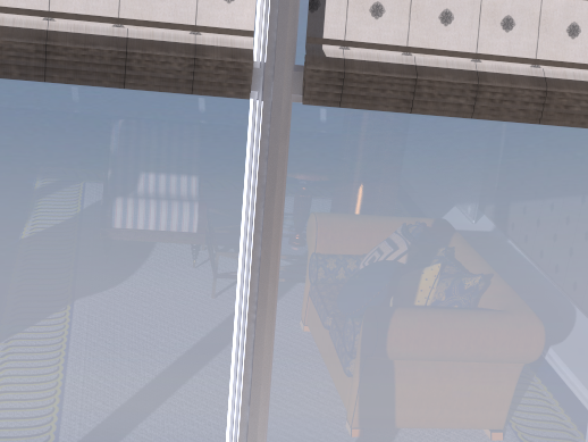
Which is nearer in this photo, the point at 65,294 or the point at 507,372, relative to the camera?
the point at 65,294

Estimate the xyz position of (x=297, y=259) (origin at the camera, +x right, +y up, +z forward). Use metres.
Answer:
(0.10, -1.00, 26.09)

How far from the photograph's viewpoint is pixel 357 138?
27.3 metres

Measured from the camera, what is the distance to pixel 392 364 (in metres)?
26.0

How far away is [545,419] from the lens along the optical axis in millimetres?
26122

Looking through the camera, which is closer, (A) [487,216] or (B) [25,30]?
(B) [25,30]

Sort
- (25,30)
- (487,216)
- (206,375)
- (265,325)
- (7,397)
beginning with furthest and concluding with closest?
(487,216), (206,375), (7,397), (265,325), (25,30)

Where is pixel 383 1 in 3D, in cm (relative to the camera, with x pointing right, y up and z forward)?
(32, 79, 367)

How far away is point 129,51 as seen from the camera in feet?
11.4

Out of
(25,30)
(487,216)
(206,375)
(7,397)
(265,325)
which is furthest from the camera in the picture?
(487,216)

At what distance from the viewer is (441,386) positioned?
26136 millimetres

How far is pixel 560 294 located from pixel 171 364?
10.4 meters

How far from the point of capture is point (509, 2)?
376 cm

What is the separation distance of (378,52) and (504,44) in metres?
0.48

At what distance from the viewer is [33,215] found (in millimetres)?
24638

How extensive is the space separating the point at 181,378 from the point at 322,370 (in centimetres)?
362

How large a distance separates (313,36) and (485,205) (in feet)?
79.1

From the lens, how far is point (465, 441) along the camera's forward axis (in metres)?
26.0

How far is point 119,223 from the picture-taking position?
25.2 m

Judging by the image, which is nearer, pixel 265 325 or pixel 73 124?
pixel 265 325

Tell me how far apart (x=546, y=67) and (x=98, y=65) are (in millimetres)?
1655

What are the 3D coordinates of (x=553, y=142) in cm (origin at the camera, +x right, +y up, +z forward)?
(708, 213, 2764)

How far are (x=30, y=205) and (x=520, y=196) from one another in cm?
1285
